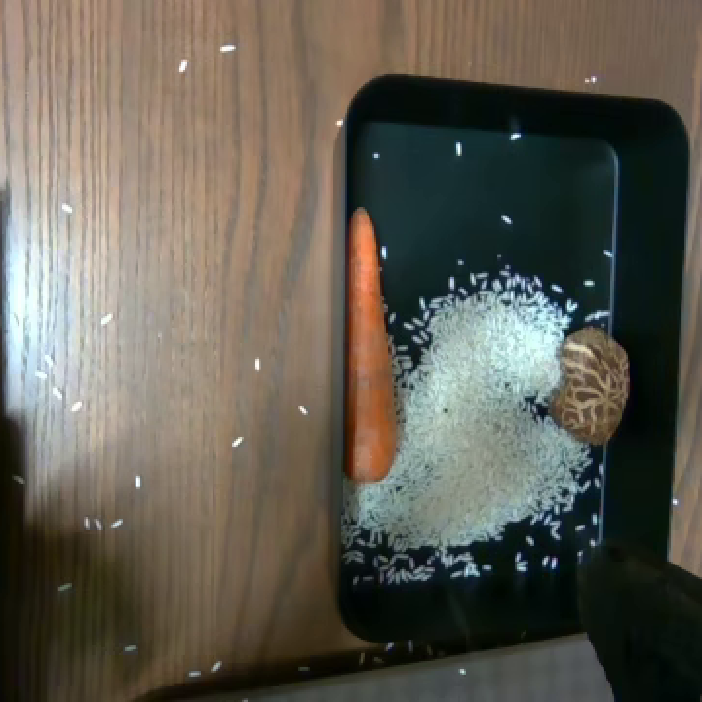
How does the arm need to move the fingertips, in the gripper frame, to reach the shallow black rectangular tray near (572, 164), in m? 0.159 meters right, 0.012 meters up, 0.289 meters forward
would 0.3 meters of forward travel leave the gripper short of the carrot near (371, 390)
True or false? false
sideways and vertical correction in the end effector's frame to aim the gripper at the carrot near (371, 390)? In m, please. 0.043 meters right, 0.081 meters down
